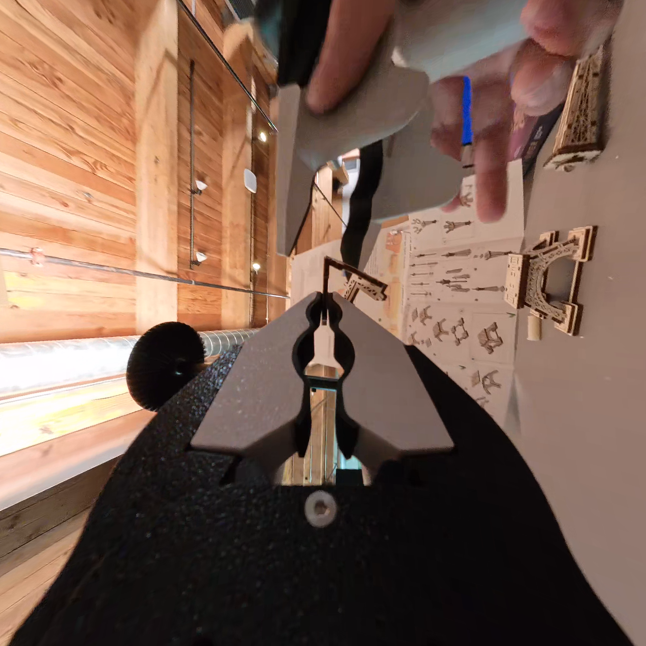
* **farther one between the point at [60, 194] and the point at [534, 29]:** point at [60, 194]
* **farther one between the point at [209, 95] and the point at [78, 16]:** point at [209, 95]
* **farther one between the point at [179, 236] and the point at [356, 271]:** point at [179, 236]
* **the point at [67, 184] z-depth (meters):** 2.13
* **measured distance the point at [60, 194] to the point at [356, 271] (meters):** 2.99
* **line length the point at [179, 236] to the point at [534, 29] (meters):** 3.65
